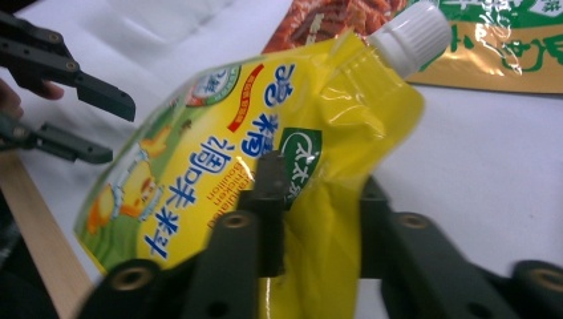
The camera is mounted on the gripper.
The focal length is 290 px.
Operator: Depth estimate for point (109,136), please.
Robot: approximately 9.3 inches
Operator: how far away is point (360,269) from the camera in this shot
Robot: approximately 3.1 inches
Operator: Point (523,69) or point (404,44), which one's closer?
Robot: point (404,44)
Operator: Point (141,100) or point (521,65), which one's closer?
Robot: point (521,65)
